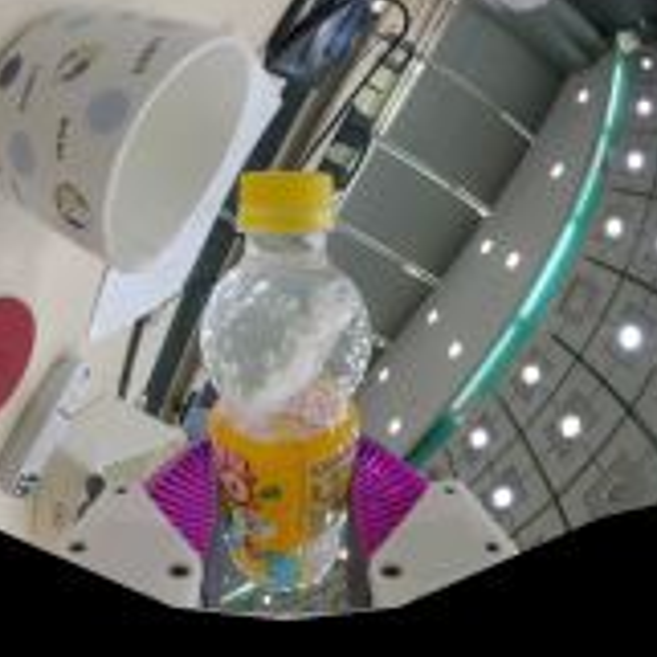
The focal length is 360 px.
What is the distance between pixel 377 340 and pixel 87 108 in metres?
6.151

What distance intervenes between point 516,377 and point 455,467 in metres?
0.970

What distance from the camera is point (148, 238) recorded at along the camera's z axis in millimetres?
132

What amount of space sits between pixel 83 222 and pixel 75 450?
294mm

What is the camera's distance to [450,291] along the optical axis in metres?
4.897

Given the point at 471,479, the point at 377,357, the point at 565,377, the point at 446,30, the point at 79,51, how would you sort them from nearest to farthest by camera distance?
1. the point at 79,51
2. the point at 565,377
3. the point at 471,479
4. the point at 446,30
5. the point at 377,357

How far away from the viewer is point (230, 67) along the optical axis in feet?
0.352

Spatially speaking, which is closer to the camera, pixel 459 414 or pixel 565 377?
pixel 565 377

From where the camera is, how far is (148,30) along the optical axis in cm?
6.5

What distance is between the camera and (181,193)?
14.7 cm

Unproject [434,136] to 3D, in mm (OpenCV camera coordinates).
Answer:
(1539, -2576, 4251)

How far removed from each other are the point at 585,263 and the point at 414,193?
112.19 inches

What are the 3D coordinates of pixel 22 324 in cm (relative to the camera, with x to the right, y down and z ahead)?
(-18.4, 0.2, 15.7)

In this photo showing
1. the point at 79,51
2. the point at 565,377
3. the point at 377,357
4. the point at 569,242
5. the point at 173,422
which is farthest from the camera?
the point at 377,357

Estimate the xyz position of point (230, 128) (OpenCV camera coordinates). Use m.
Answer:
(-0.043, -0.091, 0.139)

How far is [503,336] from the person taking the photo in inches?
129.91

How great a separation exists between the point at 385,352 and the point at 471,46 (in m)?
5.108

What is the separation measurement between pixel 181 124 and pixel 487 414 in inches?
132.14

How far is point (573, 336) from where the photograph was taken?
232.7 cm

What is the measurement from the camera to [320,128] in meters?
1.338

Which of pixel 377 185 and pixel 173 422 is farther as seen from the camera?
pixel 377 185

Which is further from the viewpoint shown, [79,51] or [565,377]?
[565,377]

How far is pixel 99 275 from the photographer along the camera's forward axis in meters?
0.241
